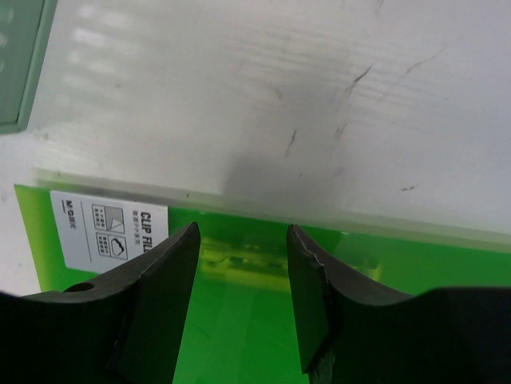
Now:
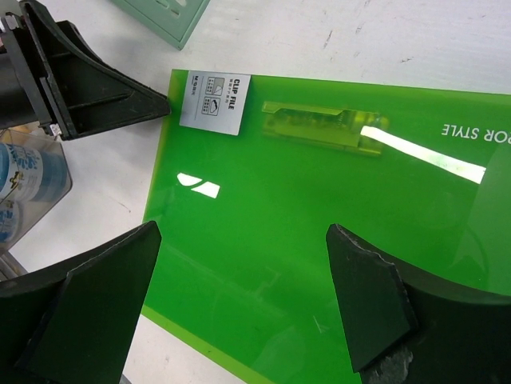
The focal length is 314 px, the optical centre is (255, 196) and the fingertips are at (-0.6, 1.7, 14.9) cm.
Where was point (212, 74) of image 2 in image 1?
[98, 201]
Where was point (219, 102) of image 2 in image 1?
[126, 243]
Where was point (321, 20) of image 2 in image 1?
[276, 109]
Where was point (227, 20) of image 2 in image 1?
[100, 84]
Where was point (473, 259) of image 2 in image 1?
out of view
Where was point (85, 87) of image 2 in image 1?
out of view
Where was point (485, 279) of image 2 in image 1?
out of view
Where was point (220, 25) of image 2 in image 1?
[89, 90]
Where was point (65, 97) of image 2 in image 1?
out of view
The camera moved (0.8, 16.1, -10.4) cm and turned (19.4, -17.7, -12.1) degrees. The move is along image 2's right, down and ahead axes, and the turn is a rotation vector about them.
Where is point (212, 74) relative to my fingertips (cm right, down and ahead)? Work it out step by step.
Same point in image 1: (98, 201)
Lens distortion: small
Corrected for the turn = (98, 201) rotated by (-19.4, 17.7, 12.1) degrees = (193, 284)
Disparity in y = 284 - 74 = 210 px
Pixels from centre = 284 - 196 = 88 px
Depth = (focal length * move down - pixels from centre * move ahead) / disparity = (314 * 16.1 - 88 * (-10.4)) / 210 = (5055.4 - (-915.2)) / 210 = 5970.6 / 210 = 28.4 cm
Right of the camera = (x - centre x) * depth / focal length = (212 - 255) * 28.4 / 314 = -3.9 cm
Down from the camera = (y - centre y) * depth / focal length = (74 - 196) * 28.4 / 314 = -11.0 cm
Offset = (right, down, depth) - fingertips = (-3.9, -11.0, 28.4) - (-0.6, 1.7, 14.9) = (-3.3, -12.7, 13.5) cm
Is that point where the fingertips would close? no
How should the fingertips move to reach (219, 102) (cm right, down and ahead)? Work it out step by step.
Same point in image 1: (126, 243)
Lens distortion: small
Corrected for the turn = (126, 243) rotated by (-19.4, 17.7, 12.1) degrees = (204, 333)
Disparity in y = 333 - 102 = 231 px
Pixels from centre = 333 - 196 = 137 px
Depth = (focal length * move down - pixels from centre * move ahead) / disparity = (314 * 16.1 - 137 * (-10.4)) / 231 = (5055.4 - (-1424.8)) / 231 = 6480.2 / 231 = 28.1 cm
Right of the camera = (x - centre x) * depth / focal length = (219 - 255) * 28.1 / 314 = -3.2 cm
Down from the camera = (y - centre y) * depth / focal length = (102 - 196) * 28.1 / 314 = -8.4 cm
Offset = (right, down, depth) - fingertips = (-3.2, -8.4, 28.1) - (-0.6, 1.7, 14.9) = (-2.6, -10.1, 13.2) cm
Is that point where the fingertips would close? no
